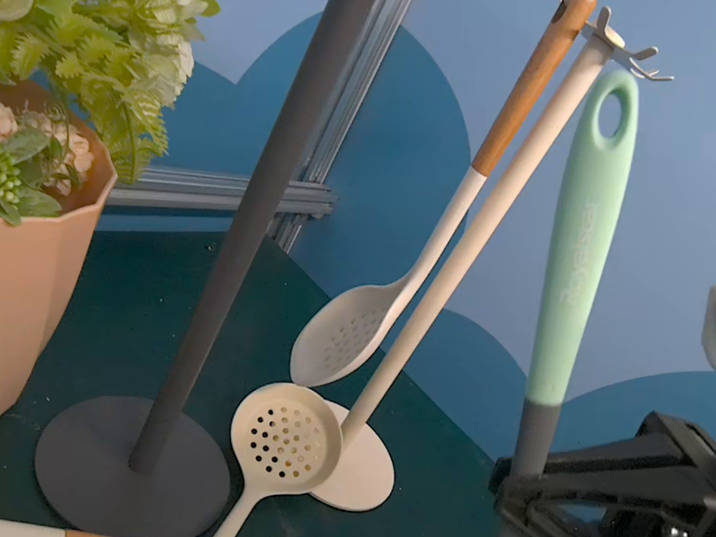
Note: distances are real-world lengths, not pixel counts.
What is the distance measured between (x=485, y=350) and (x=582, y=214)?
0.558 metres

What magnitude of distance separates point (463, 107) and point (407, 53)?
10.2 centimetres

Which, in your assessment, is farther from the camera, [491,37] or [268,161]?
[491,37]

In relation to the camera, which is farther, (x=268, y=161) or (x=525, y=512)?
(x=268, y=161)

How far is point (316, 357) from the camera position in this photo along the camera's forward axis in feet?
1.460

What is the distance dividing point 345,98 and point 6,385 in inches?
21.52

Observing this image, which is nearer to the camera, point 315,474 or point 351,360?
point 351,360

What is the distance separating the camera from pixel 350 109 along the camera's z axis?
79.3 cm

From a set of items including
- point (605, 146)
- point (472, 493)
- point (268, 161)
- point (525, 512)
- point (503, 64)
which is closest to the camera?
point (605, 146)

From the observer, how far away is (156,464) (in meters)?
0.405

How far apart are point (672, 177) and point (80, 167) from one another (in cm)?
56.5

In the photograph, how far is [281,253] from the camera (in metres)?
0.790

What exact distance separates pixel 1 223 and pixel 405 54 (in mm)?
582

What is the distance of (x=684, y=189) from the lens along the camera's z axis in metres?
0.592

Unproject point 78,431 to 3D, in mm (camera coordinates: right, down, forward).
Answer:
(-203, 114, 404)

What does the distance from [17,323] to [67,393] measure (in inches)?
5.25

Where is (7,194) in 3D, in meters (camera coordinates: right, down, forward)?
(-0.166, -0.030, 0.287)

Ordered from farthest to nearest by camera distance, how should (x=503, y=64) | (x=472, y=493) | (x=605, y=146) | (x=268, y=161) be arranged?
(x=503, y=64) > (x=472, y=493) > (x=268, y=161) > (x=605, y=146)

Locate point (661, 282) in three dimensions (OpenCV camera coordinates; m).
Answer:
(0.350, 0.018, 0.609)

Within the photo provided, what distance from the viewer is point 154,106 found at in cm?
33.4

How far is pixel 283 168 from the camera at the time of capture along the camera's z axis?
0.307 meters

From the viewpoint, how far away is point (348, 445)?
0.541 metres

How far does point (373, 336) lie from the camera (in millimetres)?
420
